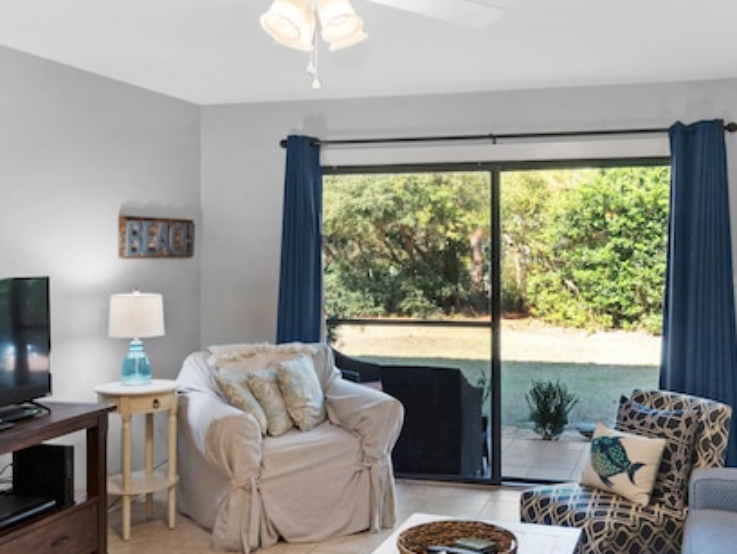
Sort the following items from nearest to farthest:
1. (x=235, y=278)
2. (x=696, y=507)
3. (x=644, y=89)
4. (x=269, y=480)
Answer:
(x=696, y=507)
(x=269, y=480)
(x=644, y=89)
(x=235, y=278)

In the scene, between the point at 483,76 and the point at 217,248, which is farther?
the point at 217,248

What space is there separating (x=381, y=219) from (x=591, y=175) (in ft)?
4.40

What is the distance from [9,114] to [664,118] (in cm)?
347

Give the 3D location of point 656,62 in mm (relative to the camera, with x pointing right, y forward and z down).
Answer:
(1483, 4604, -1103)

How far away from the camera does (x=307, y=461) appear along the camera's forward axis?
444 cm

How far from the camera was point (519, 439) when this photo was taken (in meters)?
5.53

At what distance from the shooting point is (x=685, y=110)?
507 cm

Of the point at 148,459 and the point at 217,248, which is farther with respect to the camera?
the point at 217,248

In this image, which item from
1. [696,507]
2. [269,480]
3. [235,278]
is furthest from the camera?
[235,278]

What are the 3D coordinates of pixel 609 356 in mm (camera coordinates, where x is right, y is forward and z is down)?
(1435, 5339, 471)

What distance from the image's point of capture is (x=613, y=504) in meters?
3.47

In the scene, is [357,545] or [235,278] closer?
[357,545]

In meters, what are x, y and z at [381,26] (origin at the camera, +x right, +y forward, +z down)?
(0.06, 3.94, -1.09)

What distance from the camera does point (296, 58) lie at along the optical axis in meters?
4.67

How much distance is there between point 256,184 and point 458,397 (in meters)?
1.91

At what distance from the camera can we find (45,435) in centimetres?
369

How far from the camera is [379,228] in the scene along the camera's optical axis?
19.0ft

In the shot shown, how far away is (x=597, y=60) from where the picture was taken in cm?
456

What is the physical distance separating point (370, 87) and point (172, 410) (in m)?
2.18

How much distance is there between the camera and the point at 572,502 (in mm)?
3530

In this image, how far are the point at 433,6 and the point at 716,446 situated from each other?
2.08 meters

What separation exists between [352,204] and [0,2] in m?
2.66
